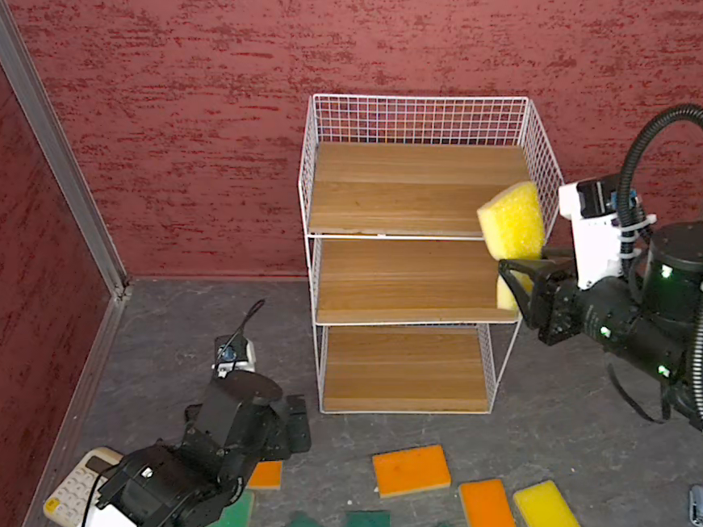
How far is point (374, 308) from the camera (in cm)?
86.3
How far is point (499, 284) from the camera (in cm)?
60.0
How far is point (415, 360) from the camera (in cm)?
108.6
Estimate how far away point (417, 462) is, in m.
0.953
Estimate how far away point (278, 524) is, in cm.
90.9
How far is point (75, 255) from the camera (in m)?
1.126
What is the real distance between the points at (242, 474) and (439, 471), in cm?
46.4
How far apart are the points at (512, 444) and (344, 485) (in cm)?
29.6
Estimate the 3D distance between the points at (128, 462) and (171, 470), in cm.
3.8
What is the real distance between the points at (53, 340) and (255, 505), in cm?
47.7
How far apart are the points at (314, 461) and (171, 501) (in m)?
0.509
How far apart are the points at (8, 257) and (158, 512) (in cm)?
64.7
